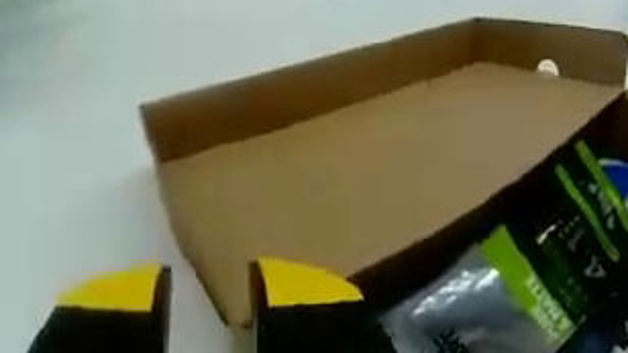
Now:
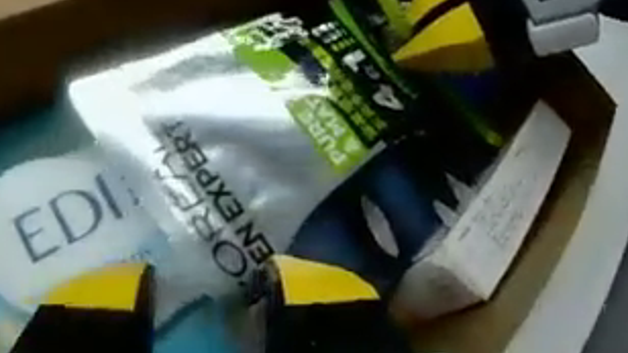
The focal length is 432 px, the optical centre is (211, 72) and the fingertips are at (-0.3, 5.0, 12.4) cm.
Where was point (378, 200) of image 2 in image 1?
out of view
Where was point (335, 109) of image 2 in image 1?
[555, 297]
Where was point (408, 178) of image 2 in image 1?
[599, 335]
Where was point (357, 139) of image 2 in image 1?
[568, 318]
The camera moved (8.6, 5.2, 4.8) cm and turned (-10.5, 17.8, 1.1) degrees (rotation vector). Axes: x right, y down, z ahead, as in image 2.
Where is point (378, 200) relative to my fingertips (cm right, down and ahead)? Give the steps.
Same point in image 1: out of view, so can't triangulate
Depth by eye ≈ 14.1 cm
Right of the camera ≈ 5.9 cm
Down from the camera ≈ 4.6 cm
From the fingertips = (right, down, depth) - fingertips = (5.9, 4.6, 14.1) - (-0.3, 5.0, 12.4) = (6.2, -0.4, 1.7) cm
Between the fingers? no
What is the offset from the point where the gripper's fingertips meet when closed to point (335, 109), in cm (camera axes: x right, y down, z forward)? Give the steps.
Same point in image 1: (555, 297)
Lens distortion: too large to triangulate
Depth by eye ≈ 15.8 cm
Right of the camera ≈ 4.7 cm
Down from the camera ≈ 1.4 cm
From the fingertips = (right, down, depth) - fingertips = (4.7, 1.4, 15.8) - (-0.3, 5.0, 12.4) = (5.0, -3.6, 3.4) cm
Between the fingers? no
